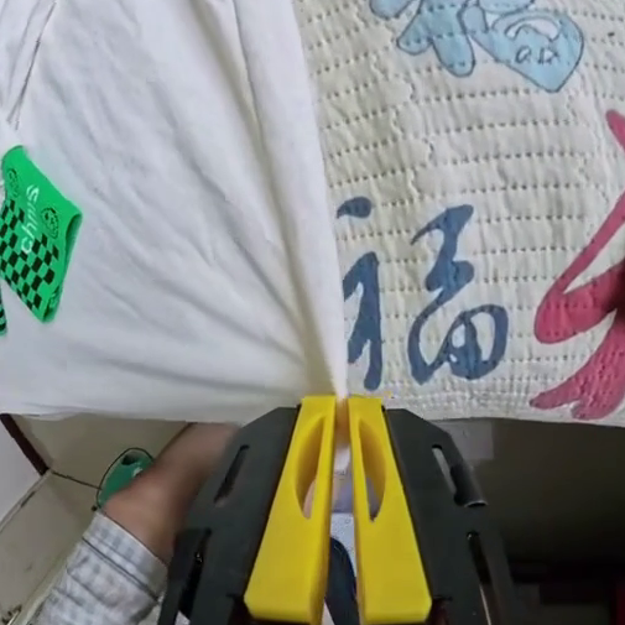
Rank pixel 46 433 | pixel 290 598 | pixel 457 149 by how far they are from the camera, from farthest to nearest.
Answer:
1. pixel 46 433
2. pixel 457 149
3. pixel 290 598

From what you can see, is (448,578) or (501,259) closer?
(448,578)

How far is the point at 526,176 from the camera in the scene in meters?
0.129

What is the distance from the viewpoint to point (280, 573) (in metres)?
0.054

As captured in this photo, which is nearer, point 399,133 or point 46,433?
point 399,133

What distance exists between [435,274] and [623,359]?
109 mm

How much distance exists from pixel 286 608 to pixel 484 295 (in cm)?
14.8

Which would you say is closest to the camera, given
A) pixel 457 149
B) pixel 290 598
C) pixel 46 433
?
pixel 290 598

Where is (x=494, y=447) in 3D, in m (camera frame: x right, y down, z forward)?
(0.432, 0.302, 0.706)

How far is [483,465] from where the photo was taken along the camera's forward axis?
73.6cm

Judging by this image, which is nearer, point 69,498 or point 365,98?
point 365,98

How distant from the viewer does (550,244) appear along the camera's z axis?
133 millimetres

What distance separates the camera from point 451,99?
129 millimetres

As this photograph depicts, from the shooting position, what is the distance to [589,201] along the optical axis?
0.121m

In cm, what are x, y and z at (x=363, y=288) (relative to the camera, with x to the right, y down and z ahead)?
(2.5, -1.2, 17.4)

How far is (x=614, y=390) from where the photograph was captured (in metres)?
0.141

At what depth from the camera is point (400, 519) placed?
0.211 feet

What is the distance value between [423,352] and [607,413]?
12.0cm

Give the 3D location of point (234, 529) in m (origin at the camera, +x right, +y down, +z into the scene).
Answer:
(-0.018, 0.046, 0.065)

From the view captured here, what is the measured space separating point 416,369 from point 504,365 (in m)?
0.046

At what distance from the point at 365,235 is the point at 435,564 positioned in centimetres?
14.2

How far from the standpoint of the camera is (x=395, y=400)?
7.48 inches

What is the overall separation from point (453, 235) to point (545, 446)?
77.8 centimetres
